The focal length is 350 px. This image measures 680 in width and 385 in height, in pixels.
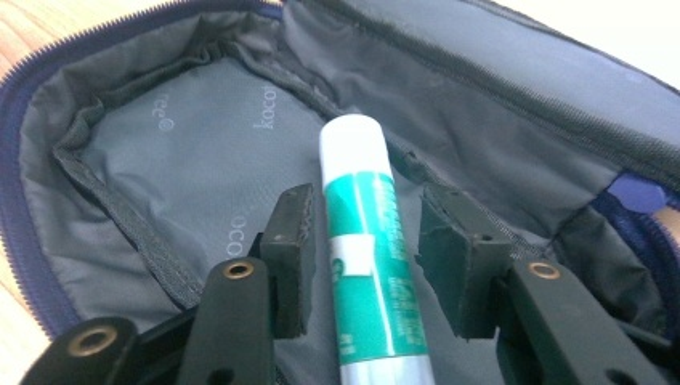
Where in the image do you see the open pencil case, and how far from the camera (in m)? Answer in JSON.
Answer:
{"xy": [183, 161], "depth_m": 0.146}

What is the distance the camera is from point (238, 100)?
16.2 centimetres

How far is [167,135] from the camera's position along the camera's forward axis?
152 millimetres

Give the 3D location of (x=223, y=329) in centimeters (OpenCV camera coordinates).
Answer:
(-1.8, 2.1, 5.3)

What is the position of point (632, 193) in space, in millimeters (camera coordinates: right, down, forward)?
(88, 0, 104)

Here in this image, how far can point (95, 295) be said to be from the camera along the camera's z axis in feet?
0.326

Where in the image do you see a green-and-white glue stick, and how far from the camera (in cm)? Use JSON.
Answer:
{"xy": [364, 265], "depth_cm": 8.3}

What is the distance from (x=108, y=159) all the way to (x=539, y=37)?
0.198 meters

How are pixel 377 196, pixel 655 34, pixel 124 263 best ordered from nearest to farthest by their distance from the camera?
pixel 377 196, pixel 124 263, pixel 655 34

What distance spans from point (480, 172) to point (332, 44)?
8.6 centimetres

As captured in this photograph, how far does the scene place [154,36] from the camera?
148mm

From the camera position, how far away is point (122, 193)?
0.133 m

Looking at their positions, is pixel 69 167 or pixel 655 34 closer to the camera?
pixel 69 167

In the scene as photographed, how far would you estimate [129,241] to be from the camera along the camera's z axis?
0.122m

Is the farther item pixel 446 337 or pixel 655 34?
pixel 655 34

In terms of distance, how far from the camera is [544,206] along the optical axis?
121 mm

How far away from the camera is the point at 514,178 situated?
0.125 meters

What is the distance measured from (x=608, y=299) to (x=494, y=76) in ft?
0.262
